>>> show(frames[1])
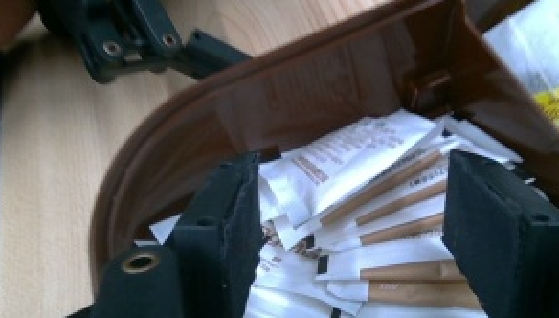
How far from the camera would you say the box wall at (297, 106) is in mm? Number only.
145
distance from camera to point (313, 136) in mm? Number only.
160
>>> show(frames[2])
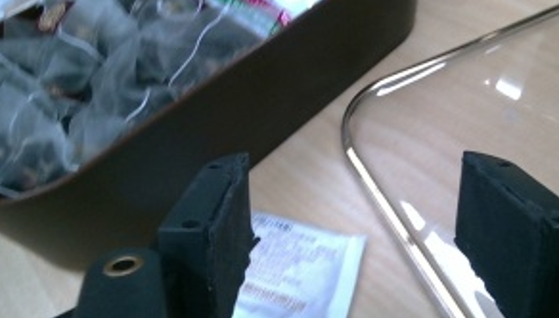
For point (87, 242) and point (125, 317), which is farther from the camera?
point (87, 242)
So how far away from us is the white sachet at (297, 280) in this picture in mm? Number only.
166
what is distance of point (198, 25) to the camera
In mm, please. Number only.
188
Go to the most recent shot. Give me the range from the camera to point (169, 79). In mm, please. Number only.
183
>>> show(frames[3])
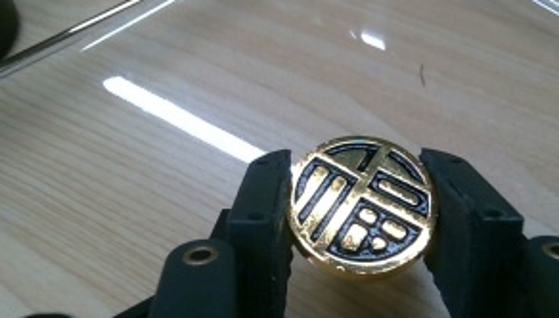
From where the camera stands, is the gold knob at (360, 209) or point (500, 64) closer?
gold knob at (360, 209)
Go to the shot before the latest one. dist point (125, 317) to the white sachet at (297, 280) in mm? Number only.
116
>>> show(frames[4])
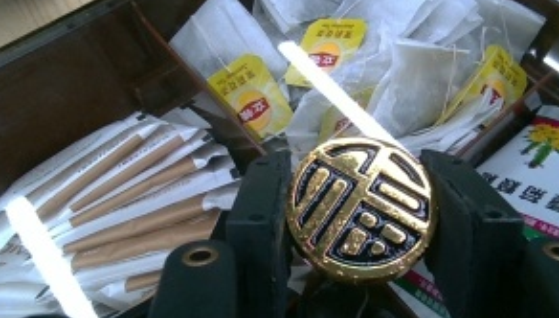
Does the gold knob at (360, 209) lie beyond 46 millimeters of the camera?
Yes
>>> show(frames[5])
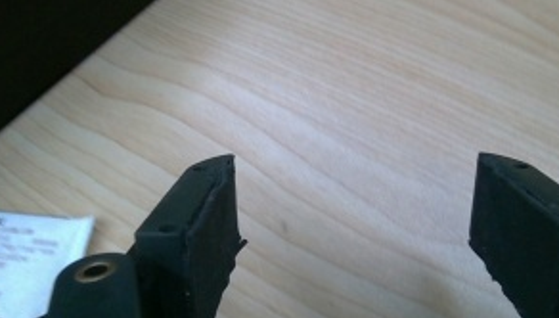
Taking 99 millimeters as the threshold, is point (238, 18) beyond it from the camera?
Yes
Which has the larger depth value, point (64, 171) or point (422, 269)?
point (64, 171)
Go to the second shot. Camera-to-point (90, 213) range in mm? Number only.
150
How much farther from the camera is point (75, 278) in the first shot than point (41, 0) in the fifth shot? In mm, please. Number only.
26
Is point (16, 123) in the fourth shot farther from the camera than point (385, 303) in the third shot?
Yes
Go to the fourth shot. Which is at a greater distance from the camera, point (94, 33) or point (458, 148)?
point (94, 33)
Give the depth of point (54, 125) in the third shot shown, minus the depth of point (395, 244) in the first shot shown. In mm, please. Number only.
44
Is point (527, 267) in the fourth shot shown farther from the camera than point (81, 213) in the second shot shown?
No
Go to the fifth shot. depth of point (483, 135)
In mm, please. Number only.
140
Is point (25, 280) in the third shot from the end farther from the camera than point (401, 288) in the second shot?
No
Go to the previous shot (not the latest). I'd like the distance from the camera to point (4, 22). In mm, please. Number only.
248
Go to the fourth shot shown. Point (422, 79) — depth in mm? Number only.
146
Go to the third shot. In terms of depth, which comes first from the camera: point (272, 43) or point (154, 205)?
point (154, 205)
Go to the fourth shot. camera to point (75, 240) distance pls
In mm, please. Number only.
135
